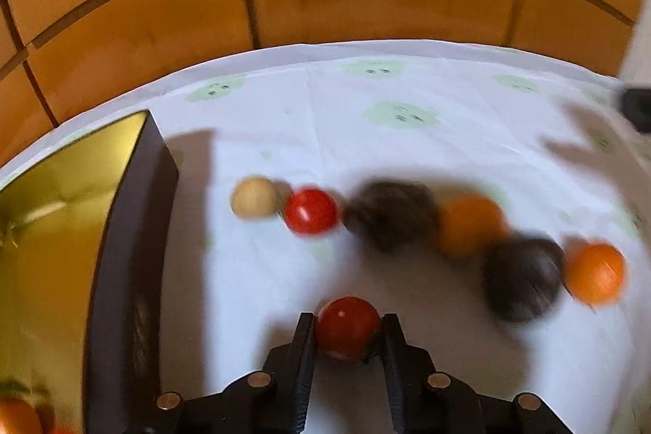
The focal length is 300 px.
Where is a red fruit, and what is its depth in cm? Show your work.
Location: (348, 335)
Opposite edges: (332, 357), (359, 297)
Apparent size = sqrt((359 - 332)^2 + (357 - 297)^2) = 66 px
Real size ≈ 2.5 cm
Depth = focal length * real size / apparent size = 300 * 2.5 / 66 = 11.4 cm
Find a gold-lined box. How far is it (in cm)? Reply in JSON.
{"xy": [123, 292], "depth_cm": 10.2}
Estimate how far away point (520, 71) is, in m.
0.309
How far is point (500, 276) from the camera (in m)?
0.125
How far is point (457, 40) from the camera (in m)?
0.364
